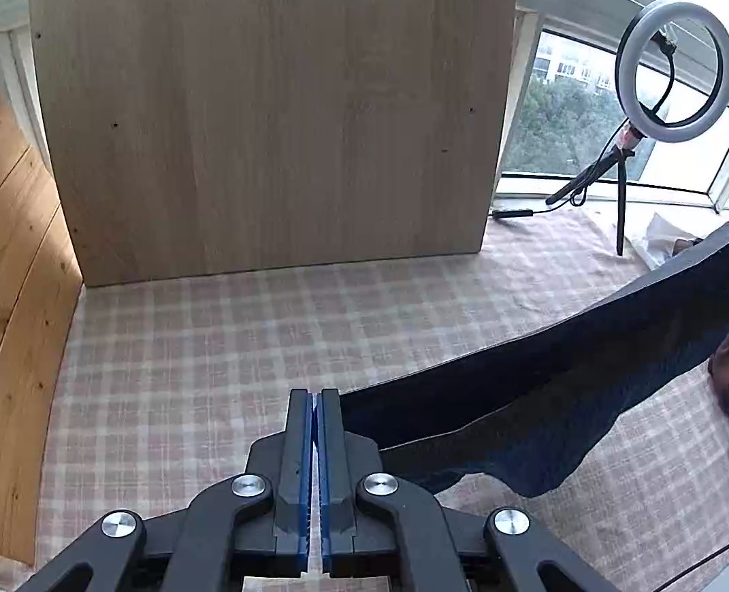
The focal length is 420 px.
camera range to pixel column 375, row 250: 0.599 meters
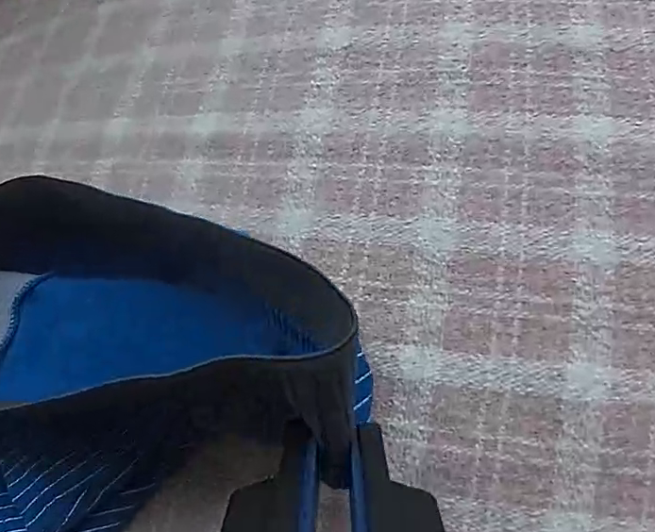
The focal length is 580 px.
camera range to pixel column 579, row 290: 0.159 meters
